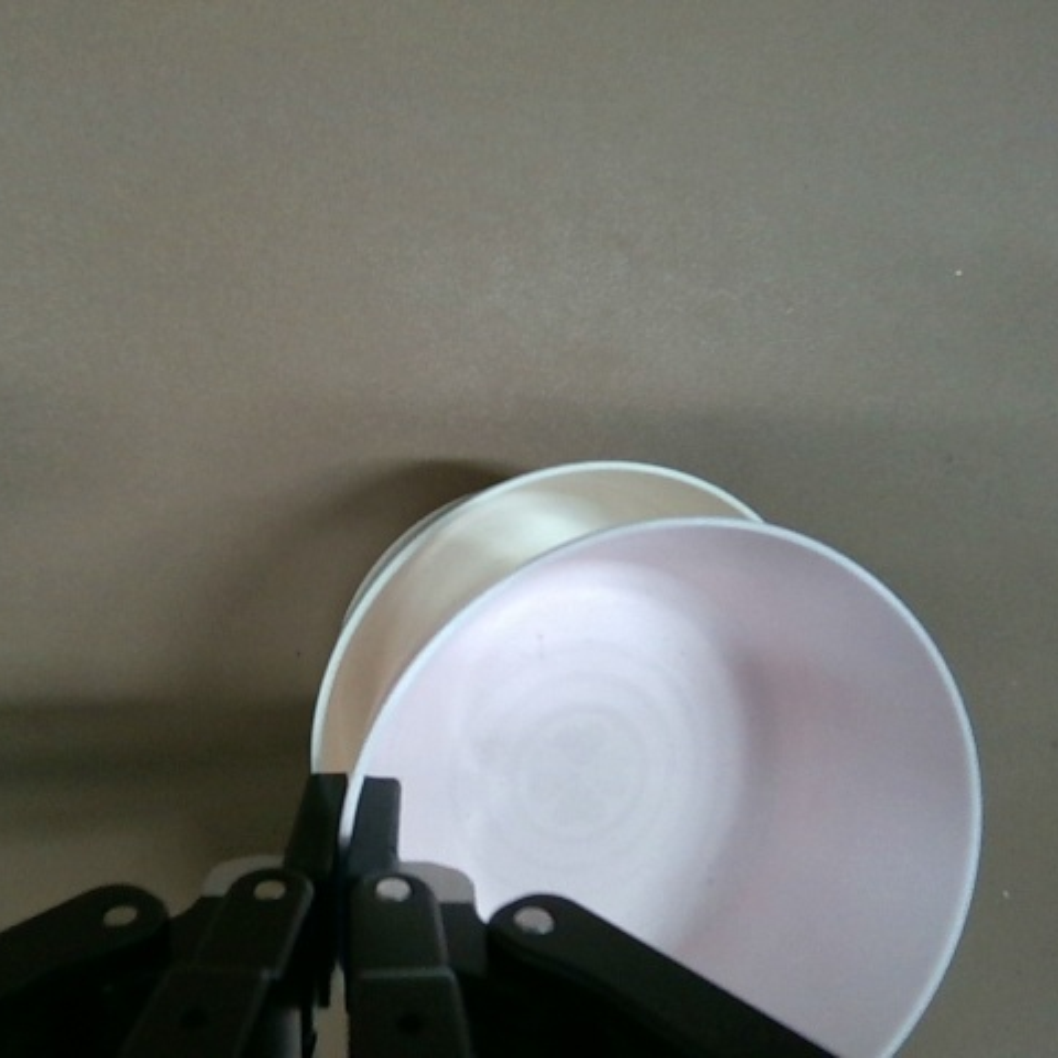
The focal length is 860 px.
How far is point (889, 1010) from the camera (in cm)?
15.0
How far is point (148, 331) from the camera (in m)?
0.189
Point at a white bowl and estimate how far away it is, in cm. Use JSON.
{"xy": [486, 543], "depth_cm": 19.3}
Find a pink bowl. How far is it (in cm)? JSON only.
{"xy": [686, 774], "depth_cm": 18.8}
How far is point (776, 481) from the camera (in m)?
0.230
